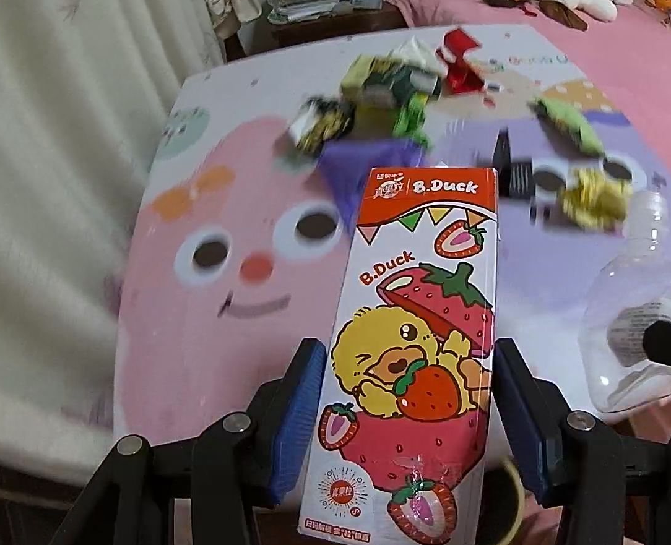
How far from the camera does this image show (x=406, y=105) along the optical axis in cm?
36.3

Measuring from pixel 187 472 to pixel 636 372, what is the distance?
0.179 meters

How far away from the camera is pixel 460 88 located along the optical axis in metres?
0.442

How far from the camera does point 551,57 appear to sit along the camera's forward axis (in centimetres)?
48.2

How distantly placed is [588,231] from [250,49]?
1.522 metres

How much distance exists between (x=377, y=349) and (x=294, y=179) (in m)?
0.325

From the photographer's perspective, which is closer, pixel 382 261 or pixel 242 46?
pixel 382 261

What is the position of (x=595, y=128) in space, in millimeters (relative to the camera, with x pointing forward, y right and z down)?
(378, 325, -185)

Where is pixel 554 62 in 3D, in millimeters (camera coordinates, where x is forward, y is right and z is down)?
(472, 340, -341)

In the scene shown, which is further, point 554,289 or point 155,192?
point 155,192

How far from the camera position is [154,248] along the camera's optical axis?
39.3cm

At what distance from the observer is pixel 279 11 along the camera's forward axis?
3.628 feet

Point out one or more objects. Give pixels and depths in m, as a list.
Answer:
- table [205, 327]: 0.330 m
- strawberry milk carton [415, 346]: 0.108 m

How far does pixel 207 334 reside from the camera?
1.070 feet

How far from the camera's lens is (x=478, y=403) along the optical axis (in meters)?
0.094

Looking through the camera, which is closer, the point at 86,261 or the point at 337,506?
the point at 337,506

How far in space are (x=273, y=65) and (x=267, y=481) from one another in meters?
0.641

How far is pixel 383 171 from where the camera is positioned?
0.147m
